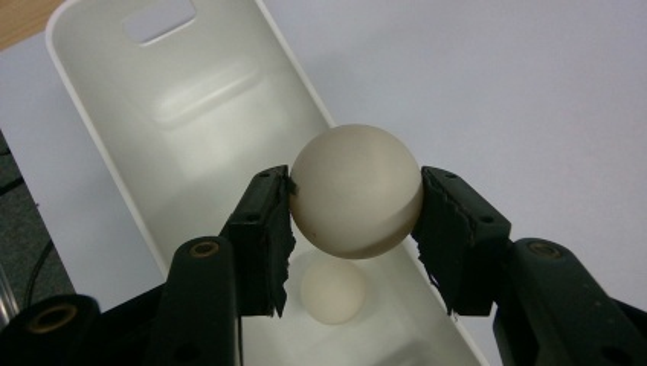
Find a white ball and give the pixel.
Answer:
(356, 200)

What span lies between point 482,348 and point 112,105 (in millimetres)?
277

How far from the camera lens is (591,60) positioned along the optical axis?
0.255m

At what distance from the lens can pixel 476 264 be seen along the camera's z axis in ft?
0.238

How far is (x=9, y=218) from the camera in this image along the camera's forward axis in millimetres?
889

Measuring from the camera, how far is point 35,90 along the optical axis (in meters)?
0.251

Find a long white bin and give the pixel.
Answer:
(191, 115)

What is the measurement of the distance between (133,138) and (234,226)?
6.37 inches

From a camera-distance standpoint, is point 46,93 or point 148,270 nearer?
point 148,270

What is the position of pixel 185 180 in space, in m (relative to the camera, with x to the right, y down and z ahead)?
(-0.098, -0.002, 0.235)

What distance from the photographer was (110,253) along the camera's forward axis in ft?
0.759

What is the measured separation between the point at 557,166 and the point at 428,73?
11.7 cm

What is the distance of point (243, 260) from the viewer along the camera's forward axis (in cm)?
7.6

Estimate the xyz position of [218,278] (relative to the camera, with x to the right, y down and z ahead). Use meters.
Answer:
(-0.020, 0.018, 0.062)

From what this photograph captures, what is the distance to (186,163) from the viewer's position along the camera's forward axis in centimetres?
23.8

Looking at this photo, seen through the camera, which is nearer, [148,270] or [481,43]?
[148,270]

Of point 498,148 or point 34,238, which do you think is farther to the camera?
point 34,238

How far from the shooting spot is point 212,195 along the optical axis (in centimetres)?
23.5

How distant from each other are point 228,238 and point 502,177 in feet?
0.735
